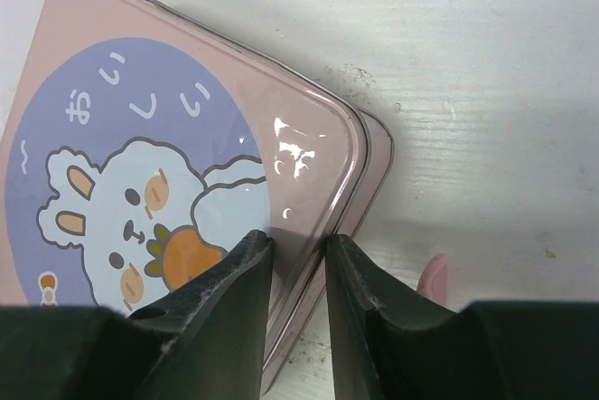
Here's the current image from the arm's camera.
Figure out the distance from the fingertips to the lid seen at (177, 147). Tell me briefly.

66 mm away.

